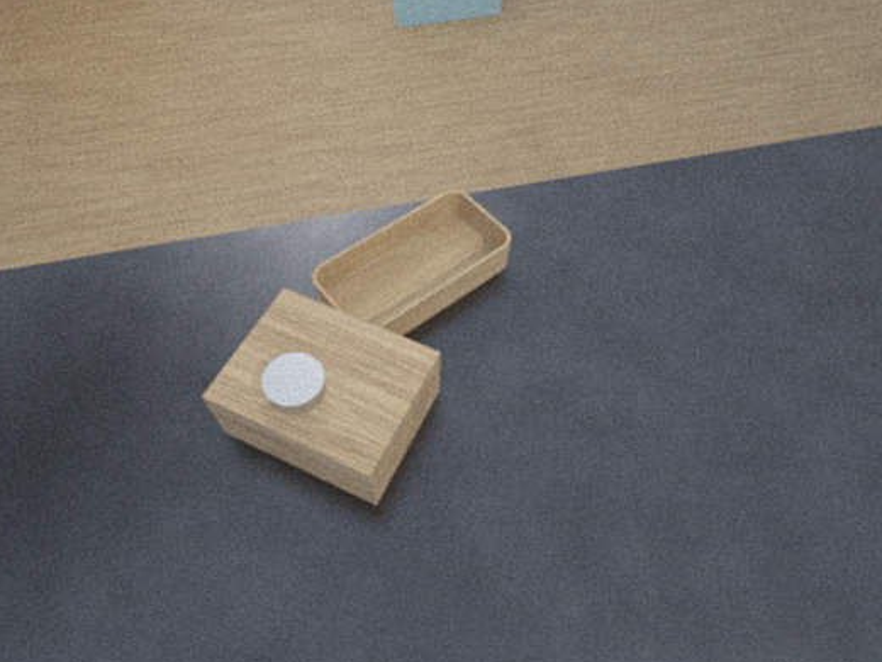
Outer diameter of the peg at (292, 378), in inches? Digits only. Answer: 2
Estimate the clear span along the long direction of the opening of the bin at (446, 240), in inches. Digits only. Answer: 8
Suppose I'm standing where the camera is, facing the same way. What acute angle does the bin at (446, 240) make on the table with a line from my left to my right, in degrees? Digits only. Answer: 39
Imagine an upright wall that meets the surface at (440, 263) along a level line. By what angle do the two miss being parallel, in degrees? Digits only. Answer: 90
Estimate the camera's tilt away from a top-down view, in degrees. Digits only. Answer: 34
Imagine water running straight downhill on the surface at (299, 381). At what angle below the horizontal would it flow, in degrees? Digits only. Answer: 0
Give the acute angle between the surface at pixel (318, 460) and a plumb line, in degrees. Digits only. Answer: 1
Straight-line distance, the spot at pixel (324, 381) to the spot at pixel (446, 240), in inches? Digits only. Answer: 11
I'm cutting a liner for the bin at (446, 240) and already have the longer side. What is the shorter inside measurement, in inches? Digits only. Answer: 4
